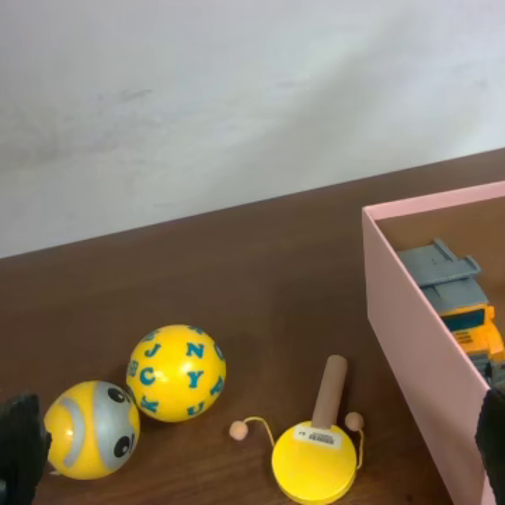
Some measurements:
Prompt: If the wooden handle were slid straight toward the ball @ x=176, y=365, would it move right or left across the image?
Response: Left.

Prompt: To set a cup down right next to the ball, which side of the image should it go on, left or right?
Response: Left.

